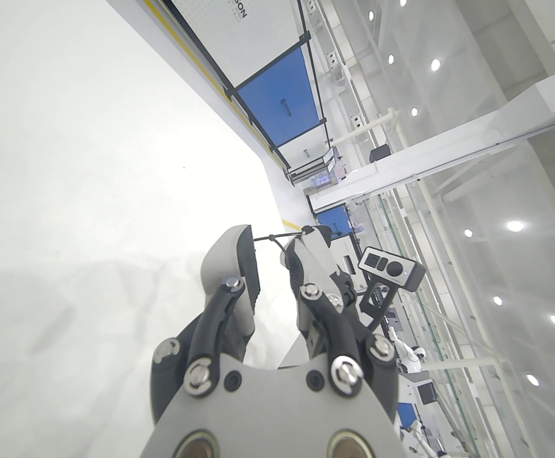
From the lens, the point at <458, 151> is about 117.2 inches away.
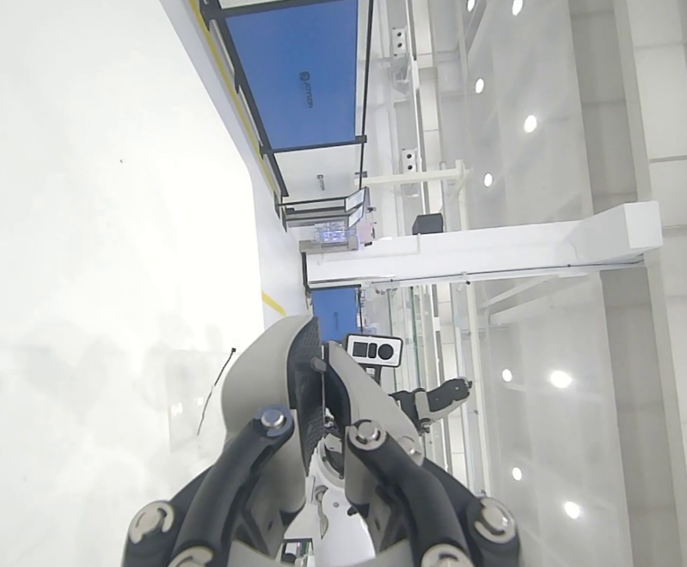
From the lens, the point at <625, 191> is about 144.4 inches away.
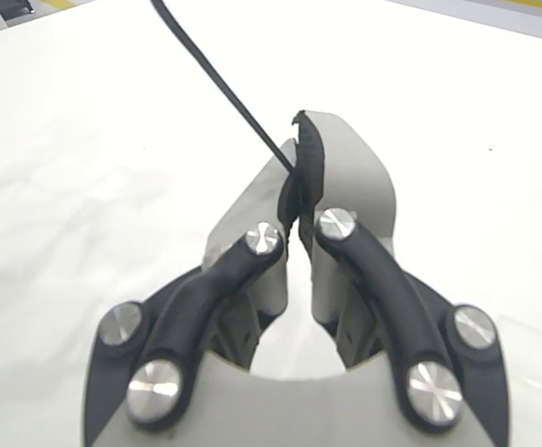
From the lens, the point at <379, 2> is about 16.4 inches away.
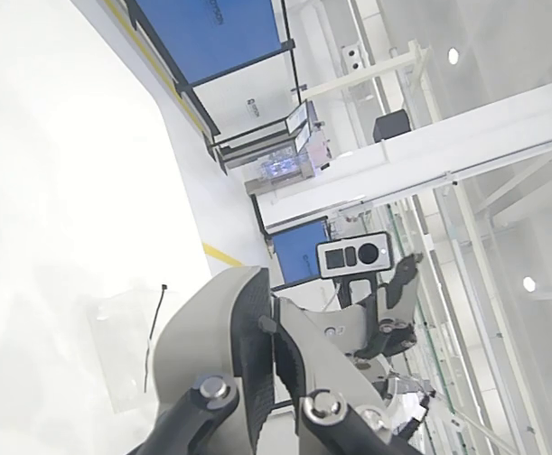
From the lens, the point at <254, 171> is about 187.2 inches away.
